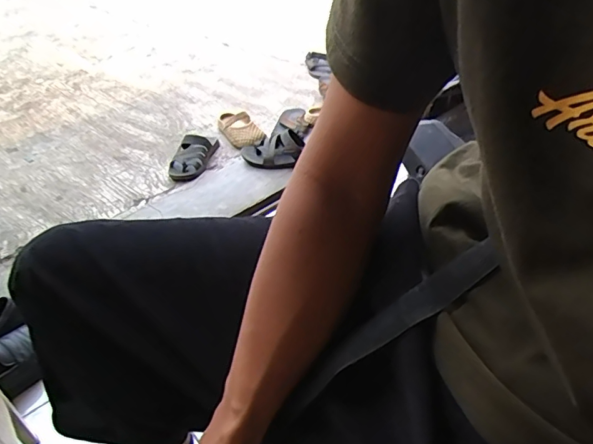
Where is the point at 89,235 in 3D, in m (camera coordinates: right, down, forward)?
(-0.201, 0.013, 0.452)

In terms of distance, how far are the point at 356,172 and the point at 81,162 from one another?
1314mm

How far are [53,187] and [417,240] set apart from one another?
4.074 feet

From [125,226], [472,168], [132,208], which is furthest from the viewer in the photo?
[132,208]

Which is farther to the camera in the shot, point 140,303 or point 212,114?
point 212,114

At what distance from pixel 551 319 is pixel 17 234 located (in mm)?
1237

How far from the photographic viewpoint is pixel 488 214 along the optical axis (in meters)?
0.292

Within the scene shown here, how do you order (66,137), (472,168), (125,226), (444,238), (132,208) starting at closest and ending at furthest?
(444,238), (472,168), (125,226), (132,208), (66,137)

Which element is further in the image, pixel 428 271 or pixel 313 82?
pixel 313 82

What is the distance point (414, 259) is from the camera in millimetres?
329

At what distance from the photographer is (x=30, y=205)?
124.2cm

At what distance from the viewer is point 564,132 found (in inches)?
7.14

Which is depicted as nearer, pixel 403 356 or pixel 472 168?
pixel 403 356

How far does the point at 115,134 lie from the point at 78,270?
4.071ft

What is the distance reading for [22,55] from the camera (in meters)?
1.993

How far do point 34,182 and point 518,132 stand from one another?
142.2 cm

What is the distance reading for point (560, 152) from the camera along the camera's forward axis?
0.183 m

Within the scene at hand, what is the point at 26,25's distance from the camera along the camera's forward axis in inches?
87.08

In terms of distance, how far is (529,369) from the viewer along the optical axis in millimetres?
244

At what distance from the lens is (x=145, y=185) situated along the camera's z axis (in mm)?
1337

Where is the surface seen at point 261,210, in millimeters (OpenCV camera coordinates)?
(-94, -30, 1252)

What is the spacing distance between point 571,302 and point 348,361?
15.9 cm

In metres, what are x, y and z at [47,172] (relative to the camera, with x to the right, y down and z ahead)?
(-0.725, -0.144, 1.359)
